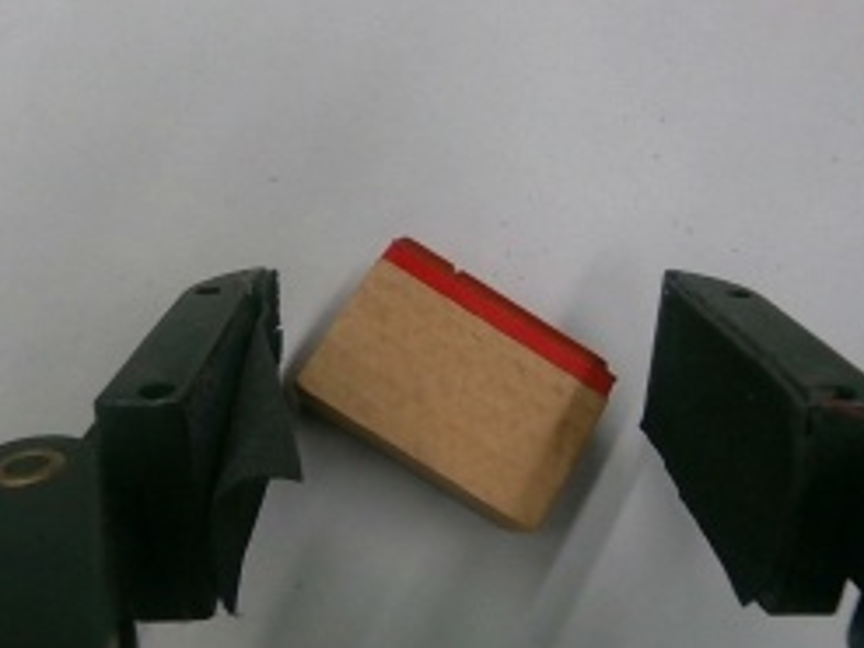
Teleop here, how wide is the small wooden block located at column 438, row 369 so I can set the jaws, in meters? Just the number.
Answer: 0.024
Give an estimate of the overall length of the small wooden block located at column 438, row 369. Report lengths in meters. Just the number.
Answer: 0.034
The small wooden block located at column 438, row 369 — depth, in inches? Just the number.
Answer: 3.8
